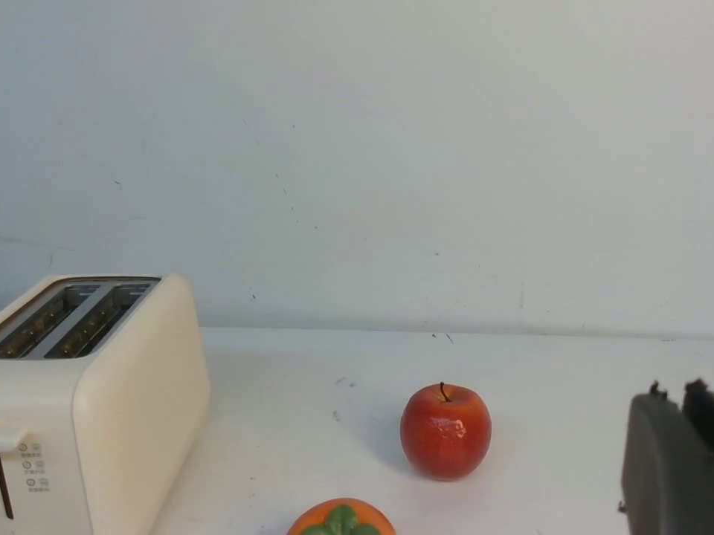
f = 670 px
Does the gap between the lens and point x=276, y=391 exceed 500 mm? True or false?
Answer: True.
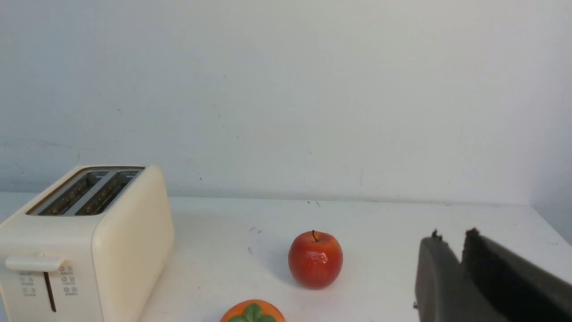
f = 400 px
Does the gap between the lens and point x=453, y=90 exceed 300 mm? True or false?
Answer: True.
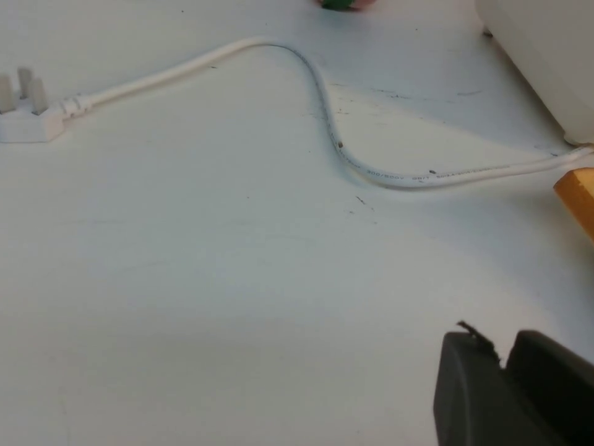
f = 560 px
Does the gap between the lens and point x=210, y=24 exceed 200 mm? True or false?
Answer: True.
